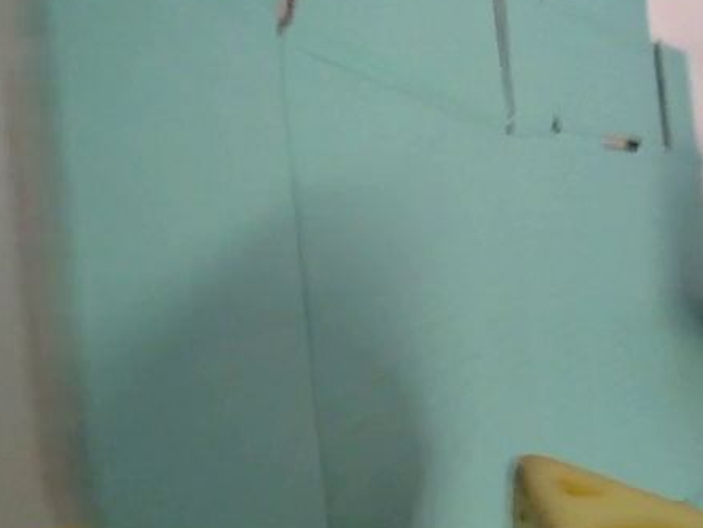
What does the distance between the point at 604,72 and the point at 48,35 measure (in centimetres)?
20.3

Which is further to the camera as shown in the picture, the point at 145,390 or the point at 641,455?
the point at 641,455

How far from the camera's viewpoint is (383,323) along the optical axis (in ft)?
0.48

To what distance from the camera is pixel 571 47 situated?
223 mm

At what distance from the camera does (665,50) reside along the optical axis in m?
0.28

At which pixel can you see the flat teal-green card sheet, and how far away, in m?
[443, 324], 0.162 m

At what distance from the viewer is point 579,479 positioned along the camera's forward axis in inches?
3.17

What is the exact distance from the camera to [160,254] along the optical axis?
111 millimetres

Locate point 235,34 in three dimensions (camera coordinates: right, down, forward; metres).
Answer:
(-0.024, -0.047, 0.129)

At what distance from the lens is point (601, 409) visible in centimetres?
21.4

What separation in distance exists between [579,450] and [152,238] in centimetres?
15.8

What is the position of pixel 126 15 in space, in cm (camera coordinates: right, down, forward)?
(-4.0, -4.5, 11.4)

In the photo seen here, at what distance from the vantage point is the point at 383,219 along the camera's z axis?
0.15 m

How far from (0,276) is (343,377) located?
6.6cm

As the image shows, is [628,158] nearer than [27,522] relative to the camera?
No

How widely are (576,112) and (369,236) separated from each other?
118 millimetres

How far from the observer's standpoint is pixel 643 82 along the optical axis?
0.26 m
